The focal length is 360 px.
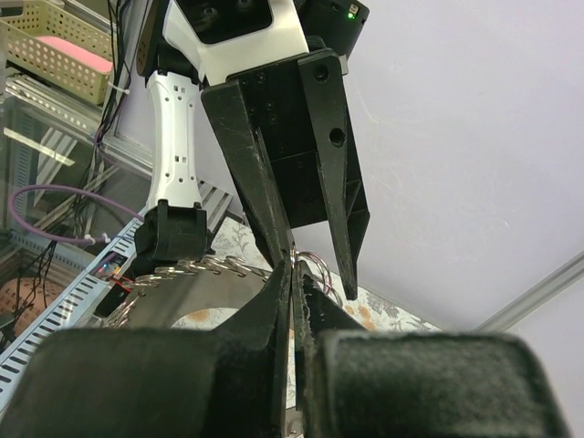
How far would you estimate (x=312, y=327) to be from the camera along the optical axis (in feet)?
0.265

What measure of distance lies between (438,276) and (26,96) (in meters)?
0.974

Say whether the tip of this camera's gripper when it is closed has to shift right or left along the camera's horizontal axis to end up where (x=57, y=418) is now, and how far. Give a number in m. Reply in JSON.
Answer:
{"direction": "left", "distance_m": 0.019}

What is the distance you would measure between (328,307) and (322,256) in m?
0.755

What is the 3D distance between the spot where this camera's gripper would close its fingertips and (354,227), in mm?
81

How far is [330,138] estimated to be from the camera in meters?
0.184

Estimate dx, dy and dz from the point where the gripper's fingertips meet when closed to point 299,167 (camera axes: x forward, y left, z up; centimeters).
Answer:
(6.1, -0.3, 5.1)

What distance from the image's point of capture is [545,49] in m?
0.578

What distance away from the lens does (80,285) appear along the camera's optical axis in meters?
0.487

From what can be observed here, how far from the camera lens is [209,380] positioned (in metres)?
0.031

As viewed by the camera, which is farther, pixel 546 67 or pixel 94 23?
pixel 94 23

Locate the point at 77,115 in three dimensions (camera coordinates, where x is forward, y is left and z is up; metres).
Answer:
(0.752, 0.464, 0.229)

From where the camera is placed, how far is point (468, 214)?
754 millimetres

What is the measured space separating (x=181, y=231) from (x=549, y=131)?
662 millimetres

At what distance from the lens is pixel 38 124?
0.715 metres

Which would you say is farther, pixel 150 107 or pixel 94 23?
pixel 94 23

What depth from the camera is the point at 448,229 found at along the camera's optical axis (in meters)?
0.779

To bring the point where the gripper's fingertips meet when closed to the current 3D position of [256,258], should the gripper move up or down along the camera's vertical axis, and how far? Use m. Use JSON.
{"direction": "down", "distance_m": 0.052}

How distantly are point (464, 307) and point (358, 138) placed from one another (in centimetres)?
52.0

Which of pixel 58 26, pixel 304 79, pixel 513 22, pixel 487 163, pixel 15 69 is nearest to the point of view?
pixel 304 79

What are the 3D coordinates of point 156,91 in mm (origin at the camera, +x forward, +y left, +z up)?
(489, 191, 181)

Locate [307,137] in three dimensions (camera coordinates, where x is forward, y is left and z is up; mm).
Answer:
(201, -7, 48)

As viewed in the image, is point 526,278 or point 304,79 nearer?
point 304,79

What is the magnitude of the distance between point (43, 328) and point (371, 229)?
0.620 meters

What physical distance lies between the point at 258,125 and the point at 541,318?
2.901 feet

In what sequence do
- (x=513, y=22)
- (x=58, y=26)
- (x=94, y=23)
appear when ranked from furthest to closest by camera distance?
(x=94, y=23) > (x=58, y=26) > (x=513, y=22)

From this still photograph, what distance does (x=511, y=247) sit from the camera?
78.0 centimetres
